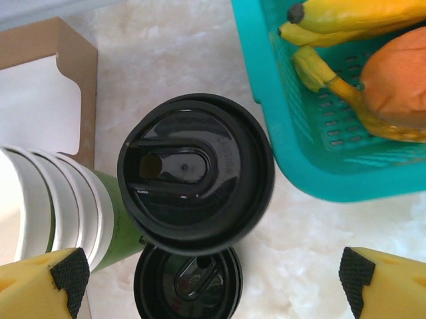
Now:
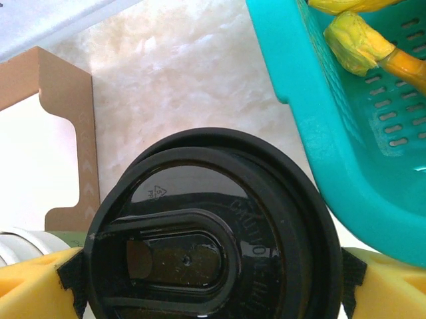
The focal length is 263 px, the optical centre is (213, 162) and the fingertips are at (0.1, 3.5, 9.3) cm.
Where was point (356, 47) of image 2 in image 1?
[311, 71]
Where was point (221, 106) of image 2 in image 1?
[206, 89]
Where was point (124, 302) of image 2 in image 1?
[140, 187]
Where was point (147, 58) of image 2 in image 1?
[149, 43]
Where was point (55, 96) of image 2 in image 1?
[69, 61]
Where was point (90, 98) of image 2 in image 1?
[95, 69]
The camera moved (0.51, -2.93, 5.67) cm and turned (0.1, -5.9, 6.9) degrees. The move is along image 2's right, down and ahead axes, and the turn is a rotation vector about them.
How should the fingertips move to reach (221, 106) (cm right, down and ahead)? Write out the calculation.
Match in image 1: (206, 89)
Lens distortion: small
Without the rotation = (206, 89) rotated by (-0.1, 5.9, -6.9) degrees = (224, 89)
Parallax in y = 89 - 106 = -17 px
Pixels from centre = 89 - 162 = -73 px
Depth = (focal length · move down - pixels from centre · move ahead) / parallax = (263 · (-2.93) - (-73) · 5.67) / (-17) = (-770.59 - (-413.91)) / (-17) = -356.68 / (-17) = 21.0 cm
Right of the camera = (x - centre x) · depth / focal length = (221 - 213) · 21.0 / 263 = 0.6 cm
Down from the camera = (y - centre y) · depth / focal length = (106 - 162) · 21.0 / 263 = -4.5 cm
Offset = (right, down, depth) - fingertips = (0.6, -4.5, 21.0) - (0.1, 3.5, 9.3) = (0.5, -8.0, 11.7) cm
If I closed now, would that point be between the fingertips? no
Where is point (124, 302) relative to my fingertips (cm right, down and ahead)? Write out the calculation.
Match in image 1: (140, 187)
Lens distortion: small
Without the rotation = (140, 187) rotated by (-0.1, 5.9, -6.9) degrees = (172, 194)
Parallax in y = 194 - 302 = -108 px
Pixels from centre = 194 - 162 = 32 px
Depth = (focal length · move down - pixels from centre · move ahead) / parallax = (263 · (-2.93) - 32 · 5.67) / (-108) = (-770.59 - 181.44) / (-108) = -952.03 / (-108) = 8.8 cm
Right of the camera = (x - centre x) · depth / focal length = (124 - 213) · 8.8 / 263 = -3.0 cm
Down from the camera = (y - centre y) · depth / focal length = (302 - 162) · 8.8 / 263 = 4.7 cm
Offset = (right, down, depth) - fingertips = (-3.0, 4.7, 8.8) - (0.1, 3.5, 9.3) = (-3.1, 1.2, -0.5) cm
If I closed now, would that point be between the fingertips? maybe
